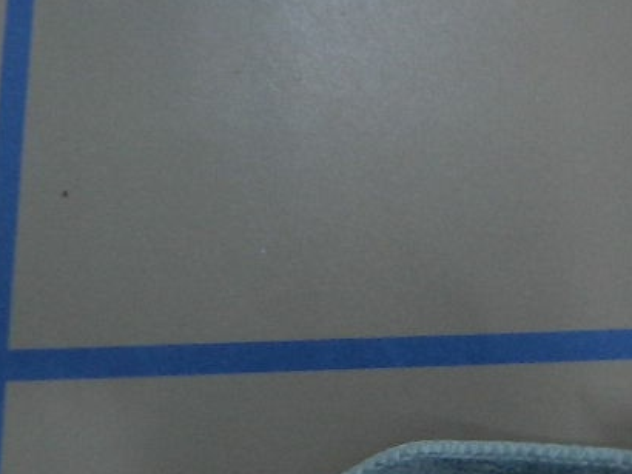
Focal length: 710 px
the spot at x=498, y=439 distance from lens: 0.239 m
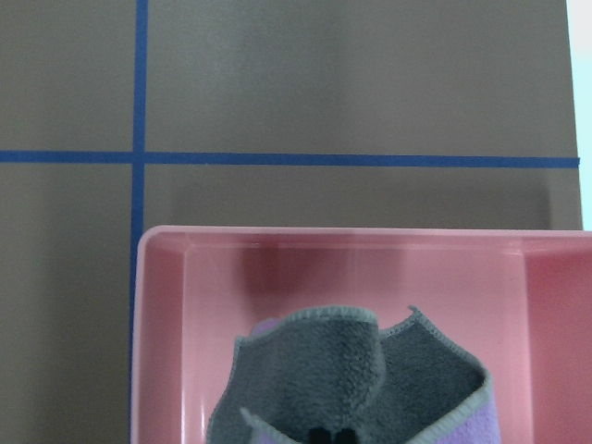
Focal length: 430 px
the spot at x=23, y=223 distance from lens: 0.354 m
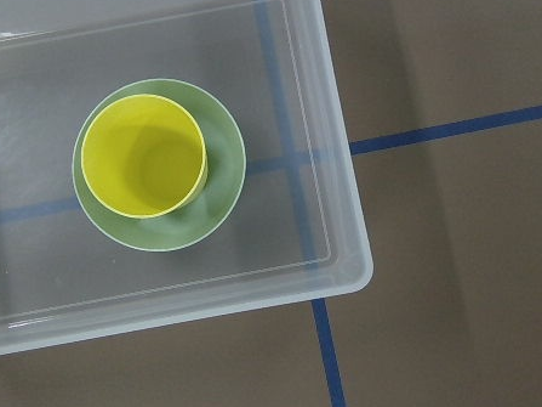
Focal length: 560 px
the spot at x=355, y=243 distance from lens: 0.338 m
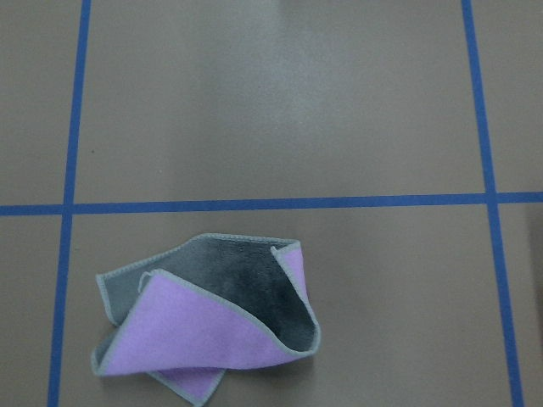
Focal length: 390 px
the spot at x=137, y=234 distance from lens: 0.370 m
